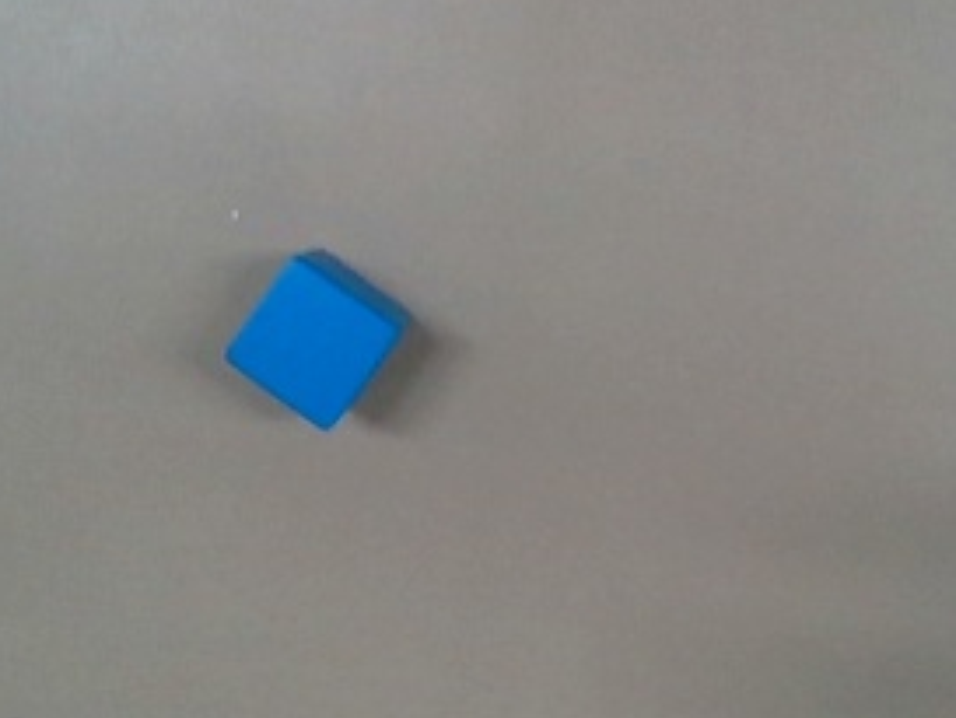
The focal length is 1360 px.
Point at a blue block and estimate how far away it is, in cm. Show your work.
Location: (323, 323)
Opposite edges: (276, 394), (361, 277)
Apparent span = √((361 − 276)² + (394 − 277)²) = 145 px
Real span ≈ 5.5 cm
Distance = focal length × real span / apparent span = 1360 × 5.5 / 145 = 51.6 cm
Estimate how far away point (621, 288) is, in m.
0.558
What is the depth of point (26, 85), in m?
0.556
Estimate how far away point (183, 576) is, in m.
0.574
